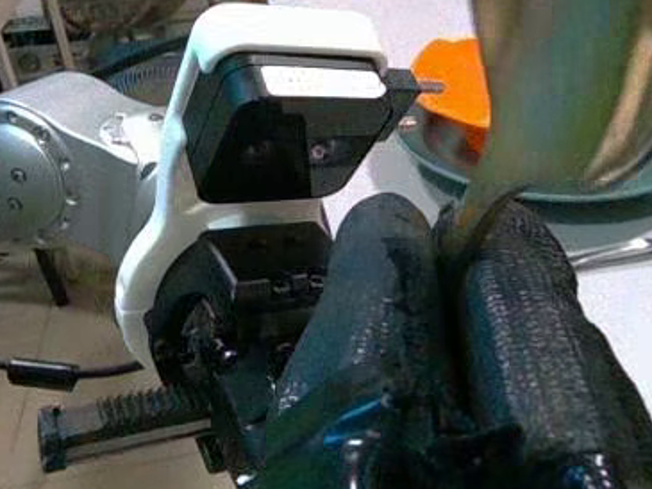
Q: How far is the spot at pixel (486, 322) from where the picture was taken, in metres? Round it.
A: 0.07 m
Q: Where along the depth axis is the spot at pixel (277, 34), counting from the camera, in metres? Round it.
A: 0.16 m
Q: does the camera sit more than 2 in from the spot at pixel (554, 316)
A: Yes
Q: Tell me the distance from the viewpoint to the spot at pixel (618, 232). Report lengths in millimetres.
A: 447 mm
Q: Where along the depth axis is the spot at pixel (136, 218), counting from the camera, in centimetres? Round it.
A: 24 cm
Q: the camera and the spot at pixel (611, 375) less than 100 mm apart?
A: Yes
